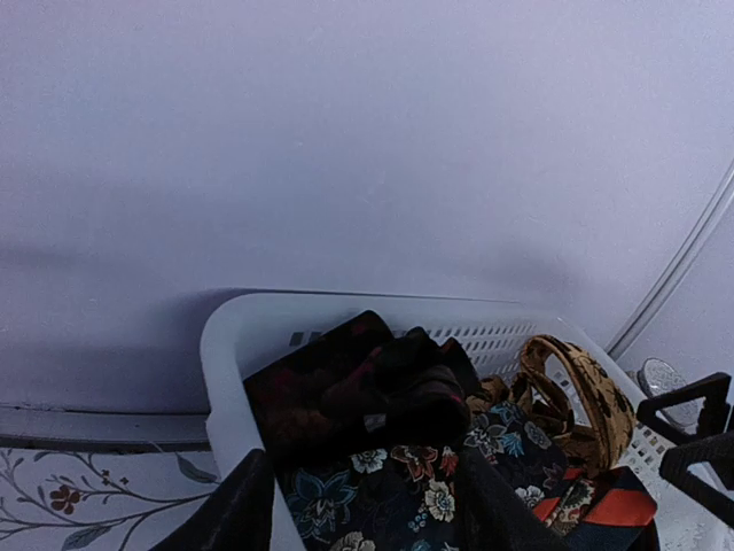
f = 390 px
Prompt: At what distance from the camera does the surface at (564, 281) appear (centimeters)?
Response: 35.1cm

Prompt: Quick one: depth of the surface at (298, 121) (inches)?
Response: 6.0in

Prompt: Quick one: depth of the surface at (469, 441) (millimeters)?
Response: 205mm

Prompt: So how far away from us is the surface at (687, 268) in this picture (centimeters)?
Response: 51.9cm

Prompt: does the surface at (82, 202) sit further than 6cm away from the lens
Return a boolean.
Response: True

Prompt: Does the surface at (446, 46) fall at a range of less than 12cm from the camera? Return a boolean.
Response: False

